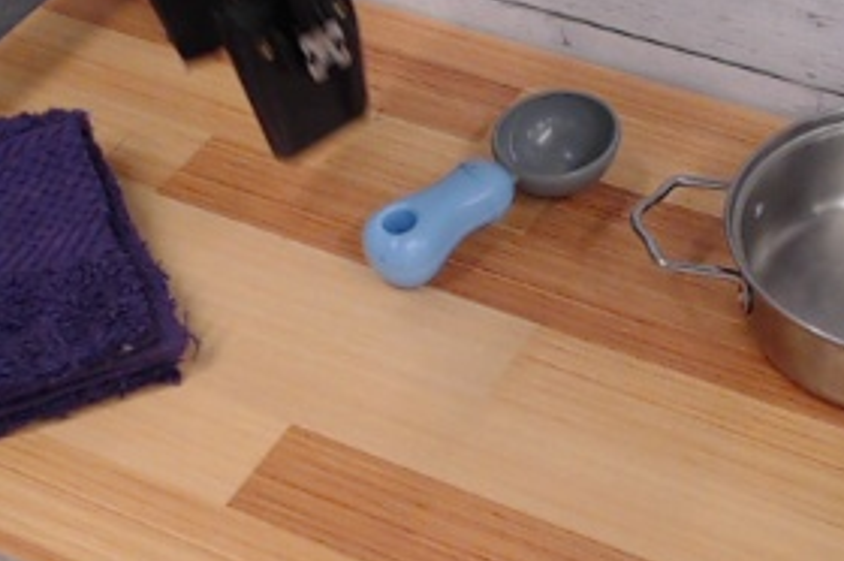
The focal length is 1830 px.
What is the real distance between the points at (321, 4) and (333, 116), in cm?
4.3
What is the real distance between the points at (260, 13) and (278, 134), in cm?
3.9
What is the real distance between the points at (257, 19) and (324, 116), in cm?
4.5
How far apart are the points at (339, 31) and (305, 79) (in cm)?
2.9
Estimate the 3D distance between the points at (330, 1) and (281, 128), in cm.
3.6
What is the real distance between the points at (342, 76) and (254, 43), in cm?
3.7
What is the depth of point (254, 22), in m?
0.415
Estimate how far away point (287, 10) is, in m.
0.418
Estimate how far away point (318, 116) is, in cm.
45.4
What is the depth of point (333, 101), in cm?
45.4
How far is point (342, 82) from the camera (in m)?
0.452
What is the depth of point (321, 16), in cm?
41.7
